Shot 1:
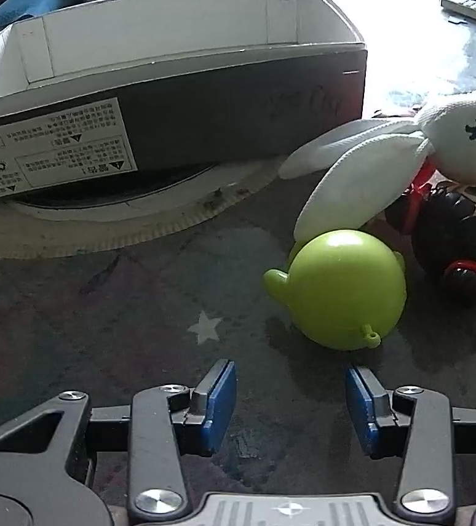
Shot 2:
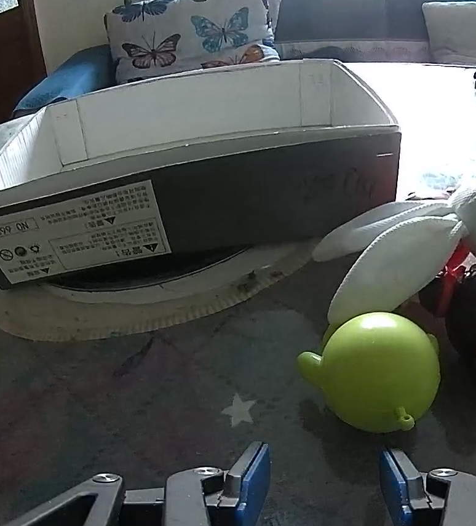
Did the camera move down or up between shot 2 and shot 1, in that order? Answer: Down
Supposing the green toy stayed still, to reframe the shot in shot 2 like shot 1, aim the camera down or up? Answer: Down
